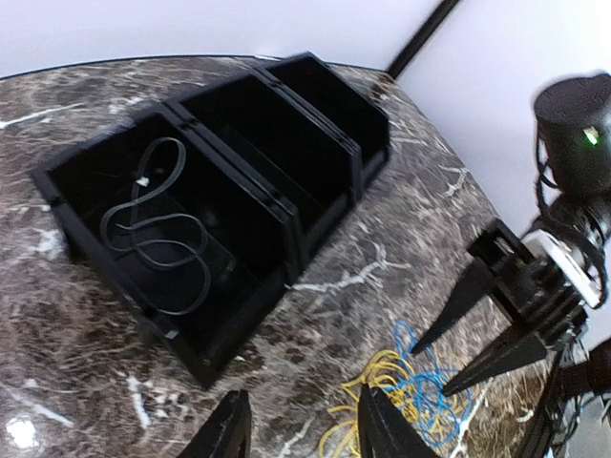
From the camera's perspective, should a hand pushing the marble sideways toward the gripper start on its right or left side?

left

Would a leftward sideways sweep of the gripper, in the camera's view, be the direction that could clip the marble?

yes

